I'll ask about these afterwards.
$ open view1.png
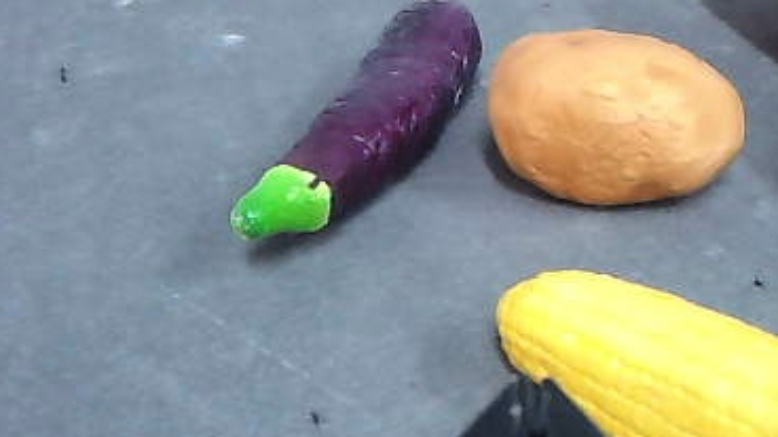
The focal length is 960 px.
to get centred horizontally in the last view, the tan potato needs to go left.
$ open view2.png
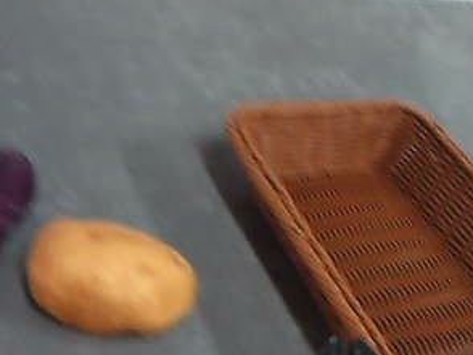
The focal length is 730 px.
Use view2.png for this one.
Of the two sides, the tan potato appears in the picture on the left.
